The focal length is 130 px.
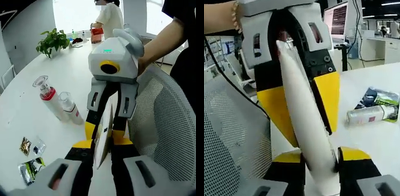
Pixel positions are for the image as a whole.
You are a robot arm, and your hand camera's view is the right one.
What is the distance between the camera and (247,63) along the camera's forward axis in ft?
0.316

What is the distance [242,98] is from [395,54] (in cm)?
295.8

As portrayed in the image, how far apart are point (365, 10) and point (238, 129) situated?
19.759 ft

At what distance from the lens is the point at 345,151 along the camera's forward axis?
0.093 meters

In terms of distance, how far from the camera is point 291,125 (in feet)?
0.293

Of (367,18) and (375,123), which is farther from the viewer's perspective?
(367,18)

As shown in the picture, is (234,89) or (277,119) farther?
(234,89)

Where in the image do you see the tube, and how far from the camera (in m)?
(306, 123), 0.080 m

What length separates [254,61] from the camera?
0.314ft

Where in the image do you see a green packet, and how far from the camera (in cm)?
(381,99), 31.6 cm

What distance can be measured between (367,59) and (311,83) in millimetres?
3892

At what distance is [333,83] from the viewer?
3.89 inches

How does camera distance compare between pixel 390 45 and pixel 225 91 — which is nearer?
pixel 225 91

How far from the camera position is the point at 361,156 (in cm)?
8.1

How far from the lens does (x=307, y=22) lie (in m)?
0.106

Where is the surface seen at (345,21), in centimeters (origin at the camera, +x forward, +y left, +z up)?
(54.2, -21.0, 39.6)

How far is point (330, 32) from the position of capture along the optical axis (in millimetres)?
715

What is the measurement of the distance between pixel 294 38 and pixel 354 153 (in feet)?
0.379

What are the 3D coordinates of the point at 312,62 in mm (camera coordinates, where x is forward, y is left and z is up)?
(103, -8, 30)
